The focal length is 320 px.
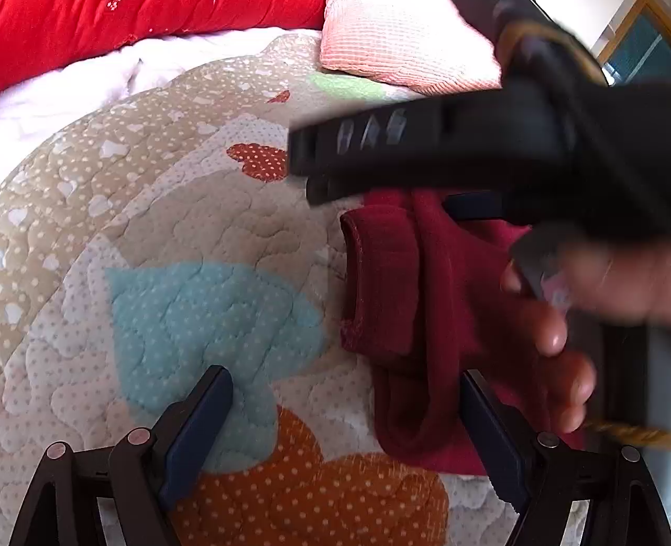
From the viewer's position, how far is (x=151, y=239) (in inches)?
5.18

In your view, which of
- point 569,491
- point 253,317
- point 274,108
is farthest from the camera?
point 274,108

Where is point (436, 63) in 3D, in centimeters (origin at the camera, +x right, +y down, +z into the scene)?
(12.0, -25.9, 32.5)

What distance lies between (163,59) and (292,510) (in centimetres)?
39.0

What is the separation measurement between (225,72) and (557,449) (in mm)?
355

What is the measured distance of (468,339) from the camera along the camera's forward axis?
0.122 metres

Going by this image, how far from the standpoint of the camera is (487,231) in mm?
179

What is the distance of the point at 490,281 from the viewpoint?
13.6cm

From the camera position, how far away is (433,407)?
0.101m

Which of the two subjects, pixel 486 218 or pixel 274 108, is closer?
pixel 486 218

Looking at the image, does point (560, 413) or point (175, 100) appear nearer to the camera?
point (560, 413)

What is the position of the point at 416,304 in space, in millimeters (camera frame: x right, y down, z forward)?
(32, 12, 124)

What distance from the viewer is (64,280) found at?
102mm

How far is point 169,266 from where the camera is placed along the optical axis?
0.128 metres

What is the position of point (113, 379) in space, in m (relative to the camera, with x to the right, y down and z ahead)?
(-0.080, 0.036, 0.091)

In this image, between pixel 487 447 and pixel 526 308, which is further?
pixel 526 308

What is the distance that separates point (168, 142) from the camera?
0.173m

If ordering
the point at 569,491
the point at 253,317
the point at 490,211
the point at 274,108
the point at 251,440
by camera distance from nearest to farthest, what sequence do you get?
1. the point at 569,491
2. the point at 251,440
3. the point at 253,317
4. the point at 490,211
5. the point at 274,108

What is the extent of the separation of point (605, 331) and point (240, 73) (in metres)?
0.342

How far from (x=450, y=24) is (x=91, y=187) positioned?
41.7cm

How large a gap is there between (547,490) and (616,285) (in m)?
0.061

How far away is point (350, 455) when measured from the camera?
0.104 m

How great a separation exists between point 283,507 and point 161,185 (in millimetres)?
160
